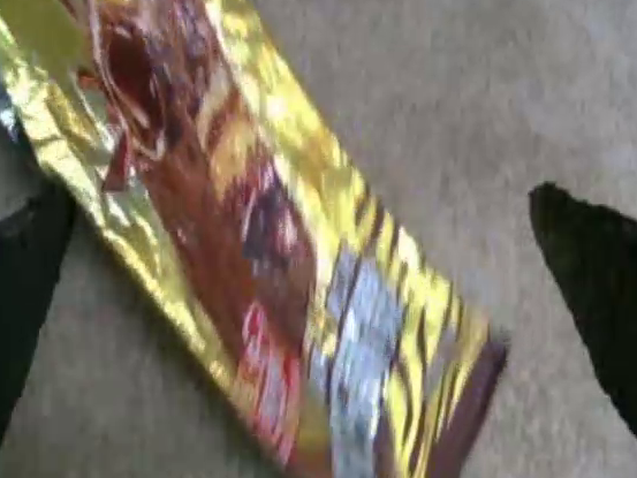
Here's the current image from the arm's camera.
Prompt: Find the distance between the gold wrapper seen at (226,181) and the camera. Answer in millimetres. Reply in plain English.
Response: The camera is separated from the gold wrapper seen at (226,181) by 149 millimeters.

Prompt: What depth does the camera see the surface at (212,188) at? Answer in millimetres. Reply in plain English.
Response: The surface at (212,188) appears at a camera distance of 147 millimeters.

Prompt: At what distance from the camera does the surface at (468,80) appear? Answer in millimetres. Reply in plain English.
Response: The surface at (468,80) appears at a camera distance of 237 millimeters.

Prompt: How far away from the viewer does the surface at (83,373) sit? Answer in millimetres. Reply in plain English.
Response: The distance between the camera and the surface at (83,373) comes out to 121 millimeters.

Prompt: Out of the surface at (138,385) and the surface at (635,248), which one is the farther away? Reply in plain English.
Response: Of the pair the surface at (138,385) and the surface at (635,248), the one farther out is the surface at (138,385).

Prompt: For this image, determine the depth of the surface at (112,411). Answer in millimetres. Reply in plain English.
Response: The surface at (112,411) is at a depth of 121 millimeters.

